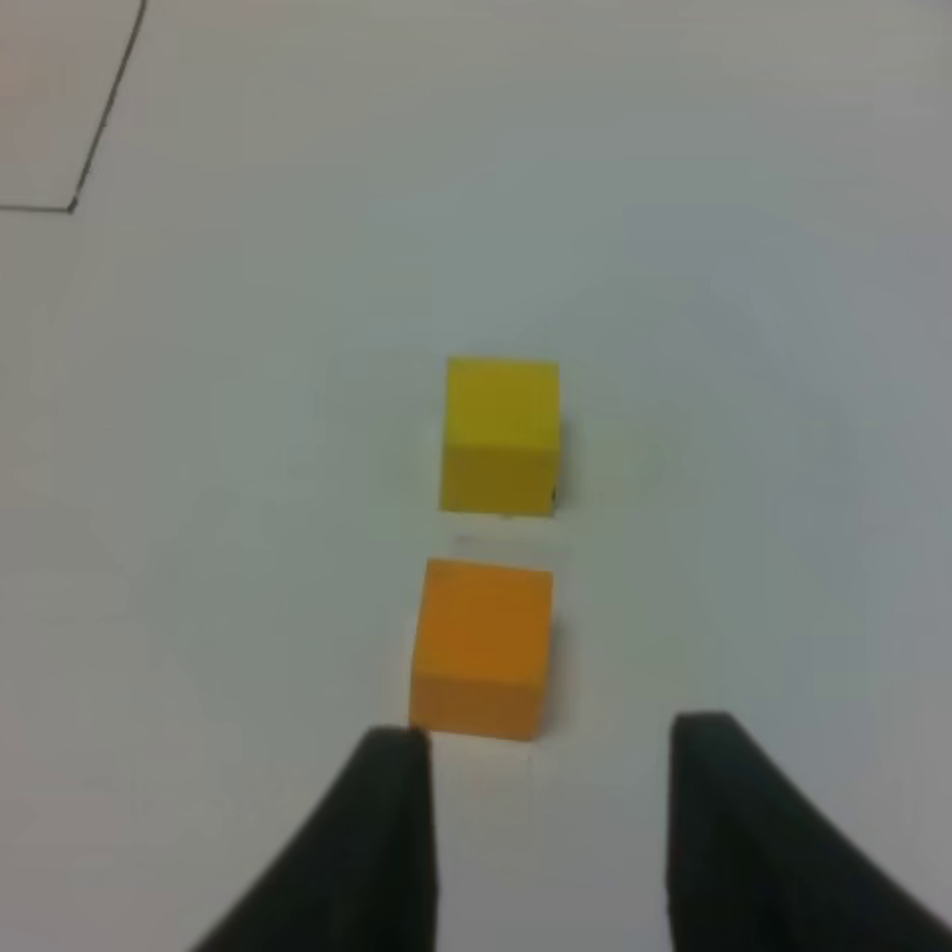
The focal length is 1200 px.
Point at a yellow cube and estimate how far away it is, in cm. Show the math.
Pixel: (502, 435)
Edge pixels: (498, 512), (507, 361)
Span in pixels = sqrt((507 - 498)**2 + (512 - 361)**2) = 151 px
Actual span ~ 5.5 cm
Distance = focal length * actual span / span in pixels = 1200 * 5.5 / 151 = 43.7 cm
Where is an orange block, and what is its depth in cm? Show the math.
Pixel: (480, 663)
Edge pixels: (472, 732), (492, 565)
Span in pixels = sqrt((492 - 472)**2 + (732 - 565)**2) = 168 px
Actual span ~ 5.3 cm
Distance = focal length * actual span / span in pixels = 1200 * 5.3 / 168 = 37.9 cm
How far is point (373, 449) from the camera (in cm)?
45.9
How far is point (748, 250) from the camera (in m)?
0.54
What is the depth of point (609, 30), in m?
0.65
